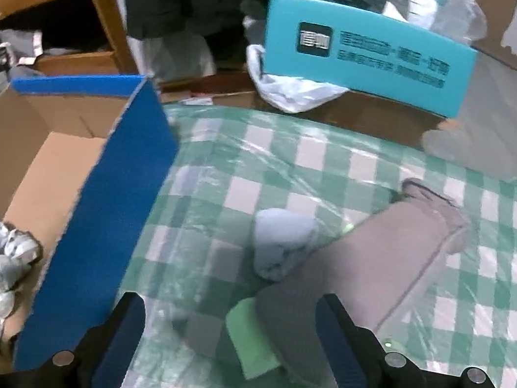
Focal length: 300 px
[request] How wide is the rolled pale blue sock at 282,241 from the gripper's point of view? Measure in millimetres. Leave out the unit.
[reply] 54
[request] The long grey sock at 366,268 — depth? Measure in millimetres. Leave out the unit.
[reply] 220
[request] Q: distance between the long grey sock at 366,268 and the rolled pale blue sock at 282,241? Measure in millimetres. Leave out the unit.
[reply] 71
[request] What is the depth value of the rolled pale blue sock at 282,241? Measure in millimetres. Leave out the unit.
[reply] 239
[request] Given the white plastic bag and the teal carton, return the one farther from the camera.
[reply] white plastic bag
